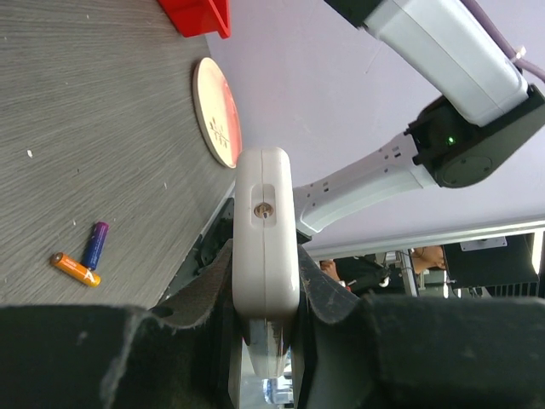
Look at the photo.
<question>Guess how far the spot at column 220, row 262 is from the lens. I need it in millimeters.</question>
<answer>121 millimeters</answer>
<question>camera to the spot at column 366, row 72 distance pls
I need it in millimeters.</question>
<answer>701 millimeters</answer>
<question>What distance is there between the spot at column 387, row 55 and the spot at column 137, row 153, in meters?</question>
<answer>0.556 meters</answer>
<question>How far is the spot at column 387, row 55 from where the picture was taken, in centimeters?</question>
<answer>68.3 centimeters</answer>
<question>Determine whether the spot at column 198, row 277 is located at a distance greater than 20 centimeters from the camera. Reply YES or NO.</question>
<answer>NO</answer>
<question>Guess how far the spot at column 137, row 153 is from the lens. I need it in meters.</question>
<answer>0.374 meters</answer>
